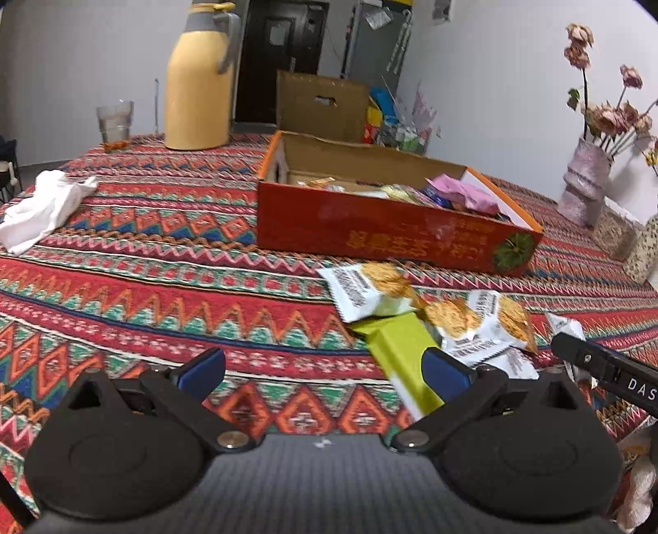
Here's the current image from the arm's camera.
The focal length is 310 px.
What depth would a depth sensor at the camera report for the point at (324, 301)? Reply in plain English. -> Looks like 24.5 centimeters.
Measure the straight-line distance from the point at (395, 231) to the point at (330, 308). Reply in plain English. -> That's roughly 10.0 centimeters.
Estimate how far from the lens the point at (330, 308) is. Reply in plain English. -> 23.9 centimeters, roughly.
